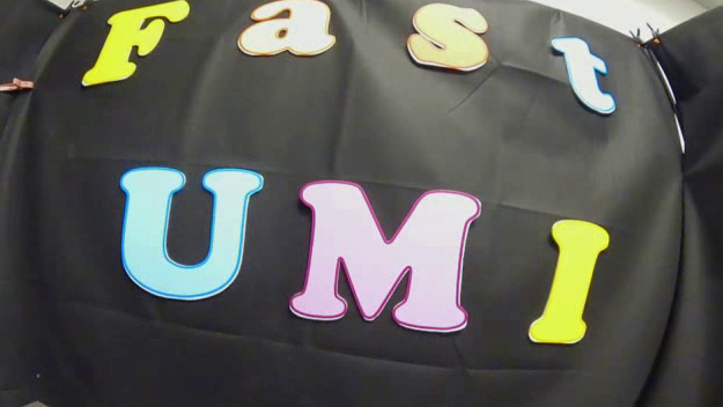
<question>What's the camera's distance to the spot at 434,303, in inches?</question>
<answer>21.6</answer>
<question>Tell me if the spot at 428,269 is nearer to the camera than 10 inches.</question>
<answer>no</answer>
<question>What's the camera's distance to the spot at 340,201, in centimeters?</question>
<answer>55.9</answer>
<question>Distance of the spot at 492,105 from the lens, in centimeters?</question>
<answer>59.4</answer>
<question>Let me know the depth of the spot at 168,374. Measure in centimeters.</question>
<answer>52.5</answer>
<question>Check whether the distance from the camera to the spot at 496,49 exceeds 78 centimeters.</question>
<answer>no</answer>
